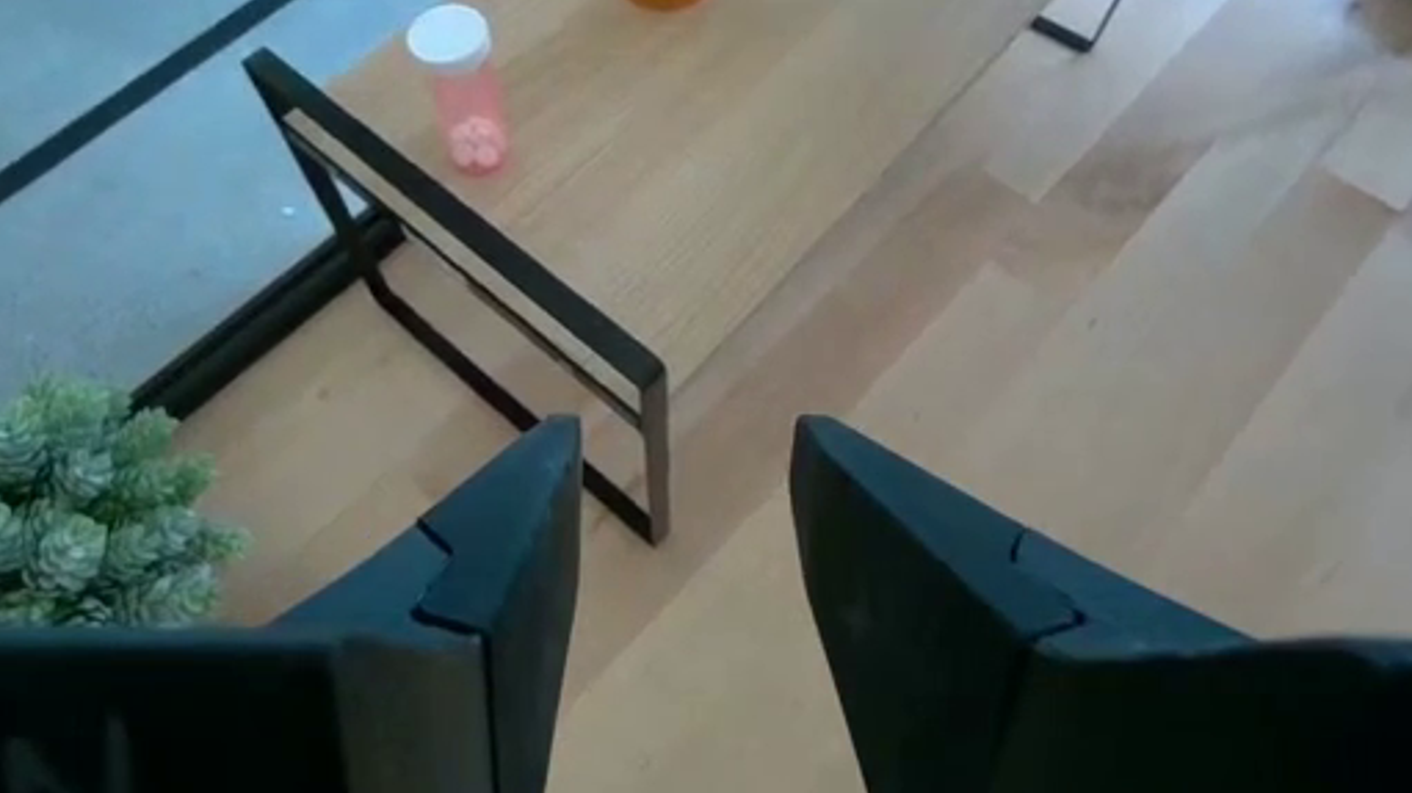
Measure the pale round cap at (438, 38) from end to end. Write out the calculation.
Physical size ≈ 2.7 cm
Edge pixels: (407, 38), (490, 38)
Size in the image = 490 - 407 = 83 px
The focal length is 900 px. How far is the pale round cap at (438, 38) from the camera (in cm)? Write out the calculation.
Depth = focal length × physical size / size in the image = 900 × 2.7 / 83 = 29.3 cm
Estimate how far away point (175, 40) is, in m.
1.65
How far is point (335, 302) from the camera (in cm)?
48.5
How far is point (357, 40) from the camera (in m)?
1.63
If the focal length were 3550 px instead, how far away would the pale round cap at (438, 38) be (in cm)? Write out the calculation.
Depth = focal length × physical size / size in the image = 3550 × 2.7 / 83 = 115.5 cm
